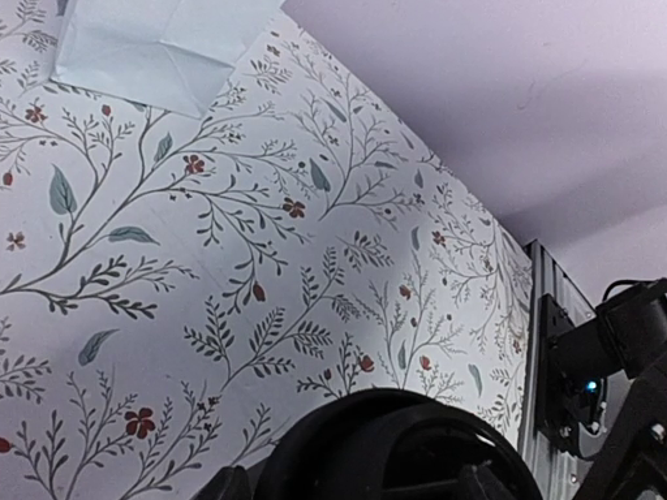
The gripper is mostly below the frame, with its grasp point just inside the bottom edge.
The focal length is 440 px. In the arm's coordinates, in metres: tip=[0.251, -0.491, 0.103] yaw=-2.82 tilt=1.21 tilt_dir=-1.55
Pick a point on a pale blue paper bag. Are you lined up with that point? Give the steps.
Pale blue paper bag: at (160, 24)
Going straight down, the gripper lands at: (353, 488)
Gap right in the image ≈ -0.102 m
Gap up in the image ≈ 0.223 m
Image right, in the arm's axes = (cos(yaw), sin(yaw)) = (cos(-2.82), sin(-2.82)) = (-0.949, -0.316)
Image up, in the arm's axes = (-sin(yaw), cos(yaw)) = (0.316, -0.949)
Move = gap right × image right + gap up × image up = -0.102 × (-0.949, -0.316) + 0.223 × (0.316, -0.949) = (0.167, -0.179) m
New position = tip + move = (0.251, -0.491) + (0.167, -0.179) = (0.418, -0.670) m
Distance to move = √(0.167² + (-0.179)²) = 0.245 m
Lined up (within 0.02 m)? 0.245 ≥ 0.02, so no
